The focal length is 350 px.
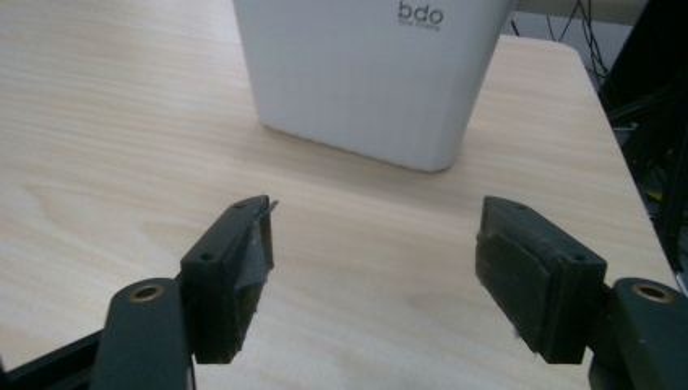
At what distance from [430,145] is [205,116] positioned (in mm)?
169

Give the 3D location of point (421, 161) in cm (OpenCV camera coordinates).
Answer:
(4.9, -2.1, 22.0)

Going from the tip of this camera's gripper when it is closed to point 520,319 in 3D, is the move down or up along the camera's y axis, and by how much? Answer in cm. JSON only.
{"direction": "down", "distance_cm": 2.2}

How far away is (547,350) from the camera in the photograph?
72 millimetres

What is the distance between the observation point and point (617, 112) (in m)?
1.153

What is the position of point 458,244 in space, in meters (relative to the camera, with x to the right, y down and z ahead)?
(0.061, 0.026, 0.187)

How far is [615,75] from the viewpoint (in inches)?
46.06

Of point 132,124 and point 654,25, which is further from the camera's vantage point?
point 654,25

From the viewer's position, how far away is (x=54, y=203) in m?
0.203

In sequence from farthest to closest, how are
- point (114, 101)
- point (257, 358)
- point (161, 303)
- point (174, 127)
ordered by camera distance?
point (114, 101)
point (174, 127)
point (257, 358)
point (161, 303)

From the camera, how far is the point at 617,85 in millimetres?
1188

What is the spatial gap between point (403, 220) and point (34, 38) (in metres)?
0.416

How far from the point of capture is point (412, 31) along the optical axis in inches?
6.47

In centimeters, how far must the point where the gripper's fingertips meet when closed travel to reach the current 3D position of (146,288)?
6.6

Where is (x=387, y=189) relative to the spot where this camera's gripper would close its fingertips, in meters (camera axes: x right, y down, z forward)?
(0.018, -0.010, 0.103)

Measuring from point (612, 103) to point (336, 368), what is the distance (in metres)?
1.497

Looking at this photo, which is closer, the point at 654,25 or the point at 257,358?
the point at 257,358

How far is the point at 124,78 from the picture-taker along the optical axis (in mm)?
303

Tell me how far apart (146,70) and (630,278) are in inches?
14.22

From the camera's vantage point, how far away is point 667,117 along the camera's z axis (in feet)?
3.432

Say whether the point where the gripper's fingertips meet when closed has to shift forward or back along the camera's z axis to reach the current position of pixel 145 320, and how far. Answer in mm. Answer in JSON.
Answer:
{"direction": "back", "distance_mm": 55}

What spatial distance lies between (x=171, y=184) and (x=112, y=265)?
0.192 feet

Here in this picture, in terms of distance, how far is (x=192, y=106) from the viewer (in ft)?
0.901

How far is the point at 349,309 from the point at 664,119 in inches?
52.81

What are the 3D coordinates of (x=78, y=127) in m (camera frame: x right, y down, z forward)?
(-0.192, -0.049, 0.253)

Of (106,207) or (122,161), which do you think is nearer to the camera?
(106,207)

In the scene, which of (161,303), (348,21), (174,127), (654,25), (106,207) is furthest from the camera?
(654,25)
